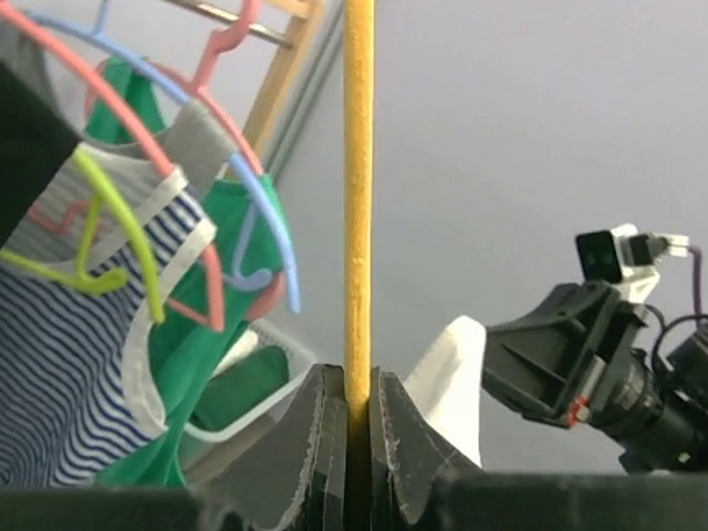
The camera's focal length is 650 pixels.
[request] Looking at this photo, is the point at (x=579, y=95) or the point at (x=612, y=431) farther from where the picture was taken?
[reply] point at (x=579, y=95)
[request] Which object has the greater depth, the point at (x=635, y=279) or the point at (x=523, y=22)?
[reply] point at (x=523, y=22)
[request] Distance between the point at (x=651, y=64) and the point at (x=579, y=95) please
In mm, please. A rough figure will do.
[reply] 92
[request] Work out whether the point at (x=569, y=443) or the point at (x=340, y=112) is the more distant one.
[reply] point at (x=340, y=112)
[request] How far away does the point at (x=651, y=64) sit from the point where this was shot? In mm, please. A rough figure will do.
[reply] 810
